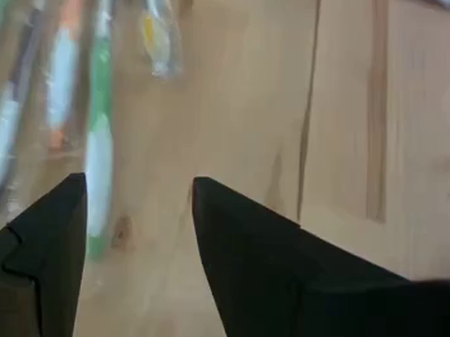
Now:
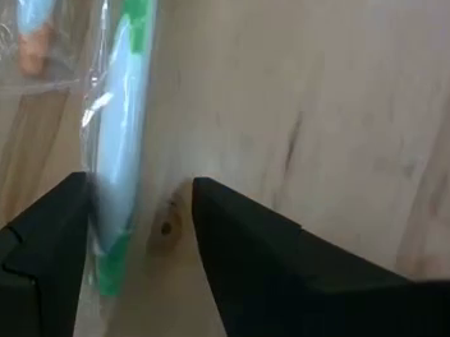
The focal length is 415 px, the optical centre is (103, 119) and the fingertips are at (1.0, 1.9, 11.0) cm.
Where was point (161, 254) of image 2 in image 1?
[118, 249]
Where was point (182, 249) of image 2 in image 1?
[129, 246]
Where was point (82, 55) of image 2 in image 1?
[82, 139]
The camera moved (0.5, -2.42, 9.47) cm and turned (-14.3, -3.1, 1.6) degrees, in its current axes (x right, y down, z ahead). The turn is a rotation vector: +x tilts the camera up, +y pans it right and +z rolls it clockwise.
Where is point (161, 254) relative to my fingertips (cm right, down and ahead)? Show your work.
Same point in image 1: (118, 249)
Lens distortion: small
With the camera's turn undone = (118, 249) rotated by (14.3, 3.1, -1.6) degrees = (142, 141)
Shift in y = 141 - 254 = -113 px
Pixels from centre = 141 - 119 = 22 px
Depth = (focal length · move down - pixels from centre · move ahead) / shift = (415 · (-2.42) - 22 · 9.47) / (-113) = (-1004.3 - 208.34) / (-113) = -1212.64 / (-113) = 10.7 cm
Right of the camera = (x - centre x) · depth / focal length = (161 - 103) · 10.7 / 415 = 1.5 cm
Down from the camera = (y - centre y) · depth / focal length = (254 - 119) · 10.7 / 415 = 3.5 cm
From the fingertips = (right, down, depth) - fingertips = (1.5, 3.5, 10.7) - (1.0, 1.9, 11.0) = (0.5, 1.6, -0.3) cm
Between the fingers? maybe
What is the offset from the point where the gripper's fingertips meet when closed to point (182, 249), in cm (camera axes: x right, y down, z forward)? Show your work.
Same point in image 1: (129, 246)
Lens distortion: small
With the camera's turn undone = (129, 246) rotated by (14.3, 3.1, -1.6) degrees = (152, 138)
Shift in y = 138 - 249 = -111 px
Pixels from centre = 138 - 119 = 19 px
Depth = (focal length · move down - pixels from centre · move ahead) / shift = (415 · (-2.42) - 19 · 9.47) / (-111) = (-1004.3 - 179.93) / (-111) = -1184.23 / (-111) = 10.7 cm
Right of the camera = (x - centre x) · depth / focal length = (182 - 103) · 10.7 / 415 = 2.0 cm
Down from the camera = (y - centre y) · depth / focal length = (249 - 119) · 10.7 / 415 = 3.4 cm
From the fingertips = (right, down, depth) - fingertips = (2.0, 3.4, 10.7) - (1.0, 1.9, 11.0) = (1.0, 1.5, -0.3) cm
Between the fingers? maybe
